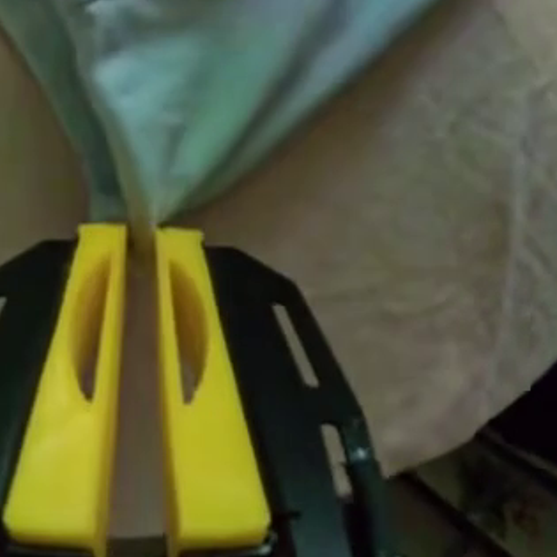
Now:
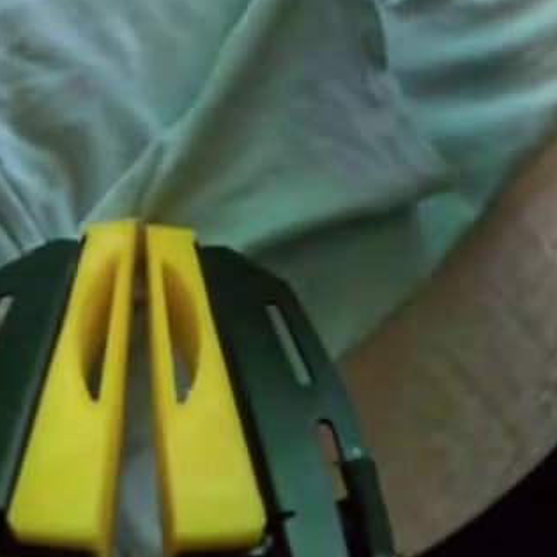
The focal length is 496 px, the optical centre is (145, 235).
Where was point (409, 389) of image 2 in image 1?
[508, 277]
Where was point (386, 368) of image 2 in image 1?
[493, 264]
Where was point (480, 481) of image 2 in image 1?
[553, 341]
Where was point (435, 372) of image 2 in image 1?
[525, 261]
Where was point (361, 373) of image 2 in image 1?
[478, 271]
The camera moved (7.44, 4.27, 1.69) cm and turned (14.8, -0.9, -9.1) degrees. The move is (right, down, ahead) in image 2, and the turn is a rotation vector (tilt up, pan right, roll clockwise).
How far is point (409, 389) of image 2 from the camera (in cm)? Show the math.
Same point in image 1: (508, 277)
Lens distortion: too large to triangulate
Estimated depth ~ 18.2 cm
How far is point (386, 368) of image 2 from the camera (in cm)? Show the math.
Same point in image 1: (493, 264)
Lens distortion: too large to triangulate
Estimated depth ~ 18.1 cm
